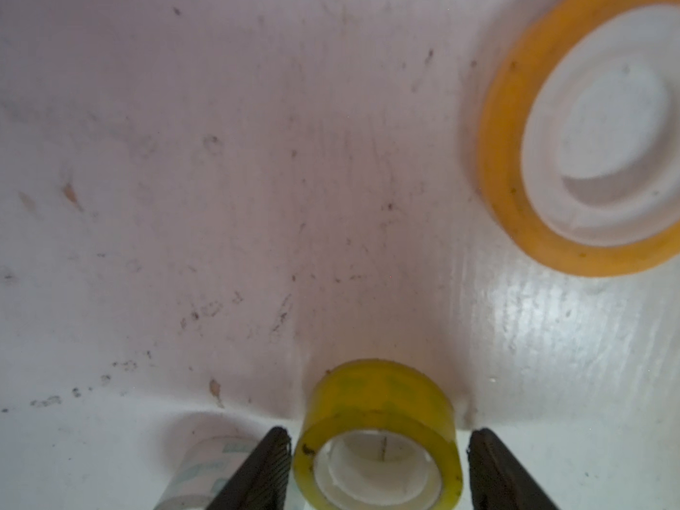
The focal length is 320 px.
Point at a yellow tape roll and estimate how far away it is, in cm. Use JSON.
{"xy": [377, 470], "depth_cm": 10.4}
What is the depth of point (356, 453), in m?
0.105
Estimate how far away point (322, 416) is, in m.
0.082
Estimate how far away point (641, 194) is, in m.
0.069
